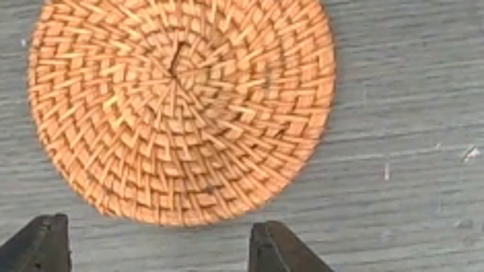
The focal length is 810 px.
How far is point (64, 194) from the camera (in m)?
0.27
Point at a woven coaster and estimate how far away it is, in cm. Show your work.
Position in the image: (182, 73)
Endpoints: (27, 73), (334, 73)
Span in pixels = 334 - 27 = 307 px
Actual span ≈ 9.9 cm
Depth = focal length × actual span / span in pixels = 810 × 9.9 / 307 = 26.1 cm
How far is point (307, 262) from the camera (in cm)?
11.7
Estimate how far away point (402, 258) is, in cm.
25.0
